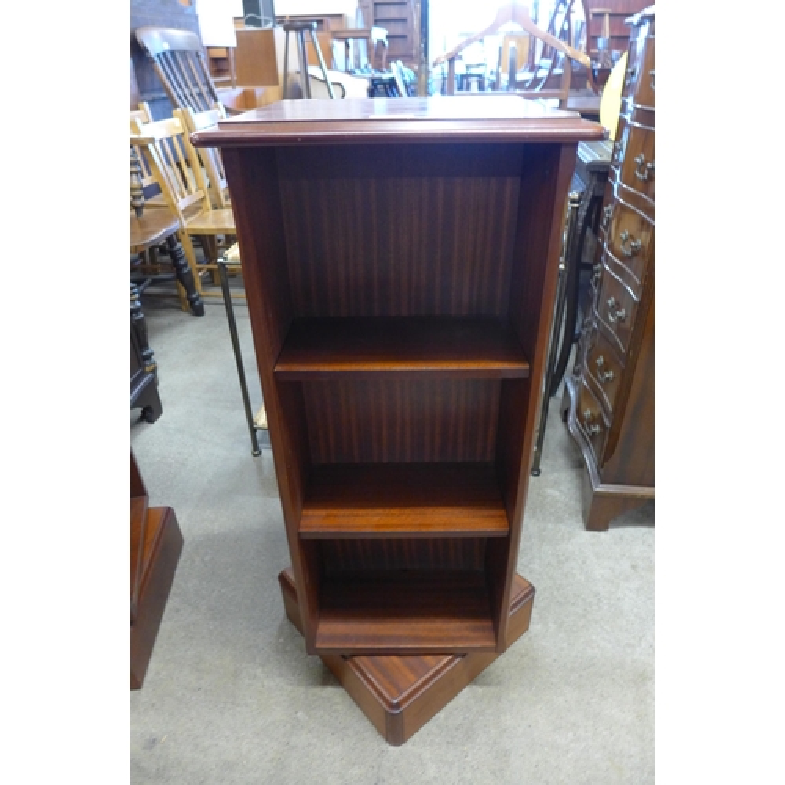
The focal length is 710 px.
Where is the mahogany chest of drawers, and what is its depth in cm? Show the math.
Position in the image: (619, 313)
Opposite edges: (600, 529), (642, 11)
Size in pixels = sqrt((642 - 600)^2 + (529 - 11)^2) = 520 px
Real size: about 112.3 cm
Depth = focal length * real size / size in pixels = 710 * 112.3 / 520 = 153.3 cm
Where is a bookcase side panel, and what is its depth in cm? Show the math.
Position in the image: (534, 343)
Opposite edges: (501, 649), (548, 145)
Size in pixels = sqrt((548 - 501)^2 + (649 - 145)^2) = 506 px
Real size: about 71.7 cm
Depth = focal length * real size / size in pixels = 710 * 71.7 / 506 = 100.6 cm
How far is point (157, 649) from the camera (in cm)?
147.6
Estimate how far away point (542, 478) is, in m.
1.925
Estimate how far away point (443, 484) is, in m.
1.261
